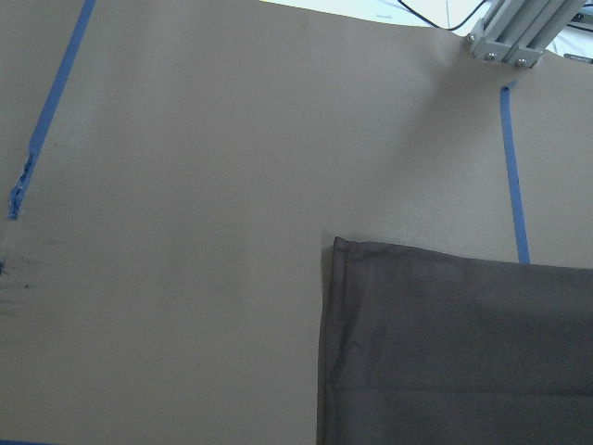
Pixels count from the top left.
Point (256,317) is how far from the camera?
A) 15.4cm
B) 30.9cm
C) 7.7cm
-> B
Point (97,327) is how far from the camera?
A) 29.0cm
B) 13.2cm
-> A
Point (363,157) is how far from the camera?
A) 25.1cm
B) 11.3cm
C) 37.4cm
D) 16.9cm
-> C
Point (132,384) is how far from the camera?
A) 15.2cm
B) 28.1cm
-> B
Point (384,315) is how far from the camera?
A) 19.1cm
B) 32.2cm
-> B
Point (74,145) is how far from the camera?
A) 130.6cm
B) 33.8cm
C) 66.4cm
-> B
